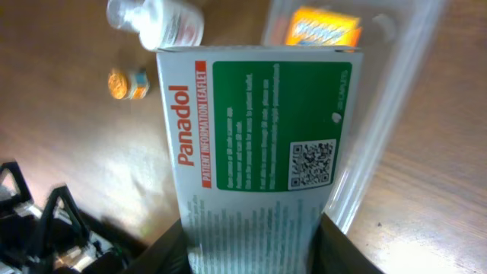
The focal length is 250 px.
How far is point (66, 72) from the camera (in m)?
0.494
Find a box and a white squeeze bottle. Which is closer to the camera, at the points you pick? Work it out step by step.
Box: at (259, 100), depth ≈ 5.9 cm
White squeeze bottle: at (166, 20), depth ≈ 29.9 cm
Compare the depths: 5.9 < 29.9
Closer: box
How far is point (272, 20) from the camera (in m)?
0.331
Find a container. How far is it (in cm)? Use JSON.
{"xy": [399, 21], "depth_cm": 27.9}
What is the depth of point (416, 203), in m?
0.304
